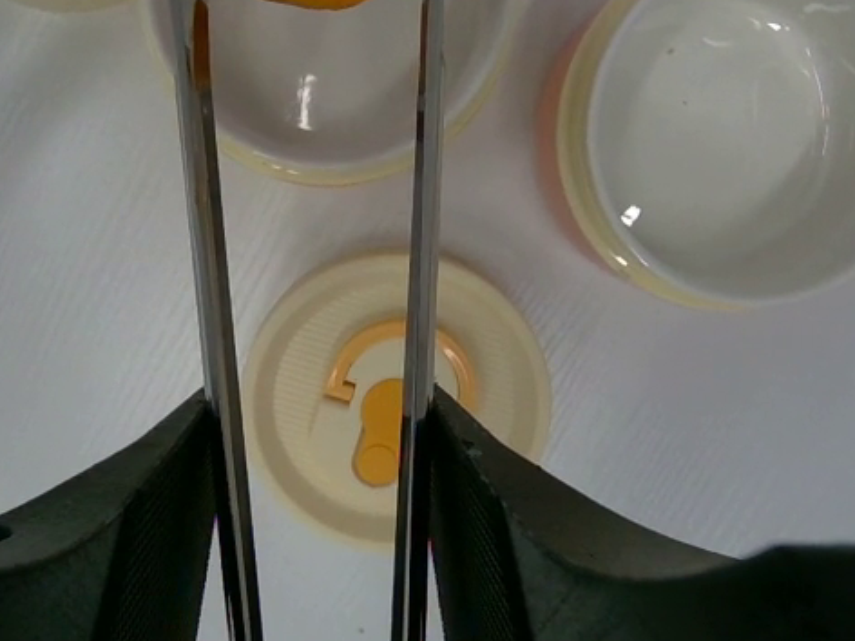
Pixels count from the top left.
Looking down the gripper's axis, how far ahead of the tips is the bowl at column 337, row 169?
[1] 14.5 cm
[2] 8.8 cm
2
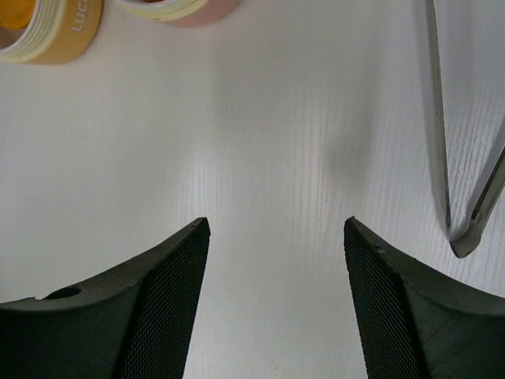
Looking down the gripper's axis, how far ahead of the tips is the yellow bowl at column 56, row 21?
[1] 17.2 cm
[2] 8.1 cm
1
